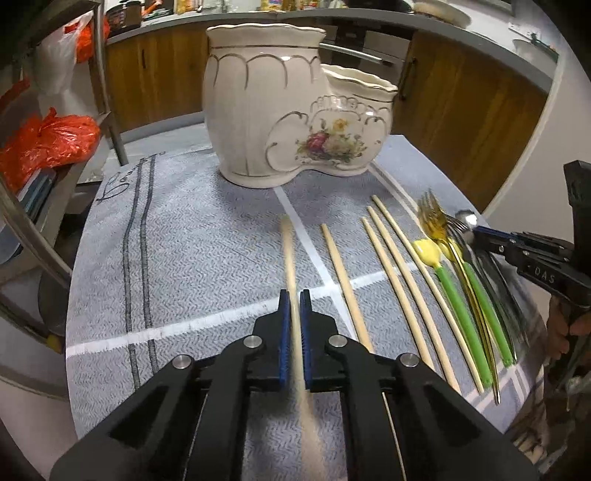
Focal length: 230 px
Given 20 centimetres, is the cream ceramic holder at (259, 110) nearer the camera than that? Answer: yes
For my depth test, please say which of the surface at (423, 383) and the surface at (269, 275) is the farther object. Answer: the surface at (269, 275)
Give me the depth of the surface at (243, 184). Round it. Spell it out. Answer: nineteen centimetres
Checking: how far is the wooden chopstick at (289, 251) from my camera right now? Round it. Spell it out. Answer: fifteen centimetres
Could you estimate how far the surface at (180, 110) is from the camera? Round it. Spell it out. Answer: one hundred eighteen centimetres
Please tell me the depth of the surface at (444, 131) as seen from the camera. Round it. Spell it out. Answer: forty-four centimetres
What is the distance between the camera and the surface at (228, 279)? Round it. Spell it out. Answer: thirteen centimetres
